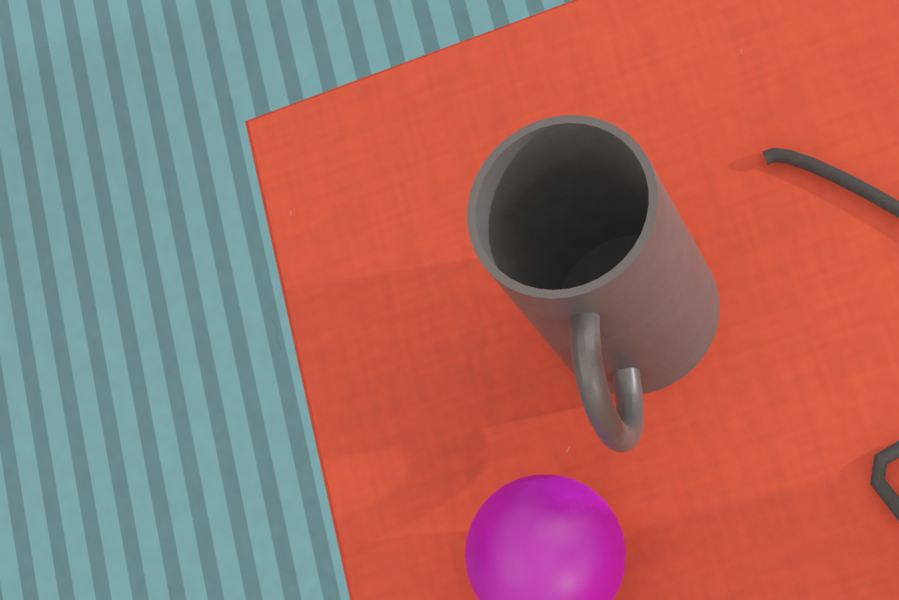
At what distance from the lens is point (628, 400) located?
0.763 meters

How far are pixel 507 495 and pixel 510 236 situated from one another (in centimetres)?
9.1

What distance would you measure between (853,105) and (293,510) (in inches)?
30.86

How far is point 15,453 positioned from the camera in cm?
159.5

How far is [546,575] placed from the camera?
728mm

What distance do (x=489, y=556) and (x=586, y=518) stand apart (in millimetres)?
36

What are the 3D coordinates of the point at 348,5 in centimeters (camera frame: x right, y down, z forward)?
(-7.7, -22.4, 163.6)

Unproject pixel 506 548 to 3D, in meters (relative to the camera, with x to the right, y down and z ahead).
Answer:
(0.020, 0.085, 0.733)

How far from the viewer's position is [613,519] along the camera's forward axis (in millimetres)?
748

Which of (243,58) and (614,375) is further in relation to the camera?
(243,58)

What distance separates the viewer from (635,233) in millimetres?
811

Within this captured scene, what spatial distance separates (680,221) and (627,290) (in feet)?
0.152

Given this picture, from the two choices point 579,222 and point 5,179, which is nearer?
point 579,222

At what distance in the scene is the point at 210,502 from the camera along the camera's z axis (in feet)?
5.032

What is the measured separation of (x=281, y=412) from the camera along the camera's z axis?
1.541 meters

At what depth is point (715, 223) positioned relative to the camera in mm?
809

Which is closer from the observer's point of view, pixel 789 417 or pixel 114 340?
pixel 789 417
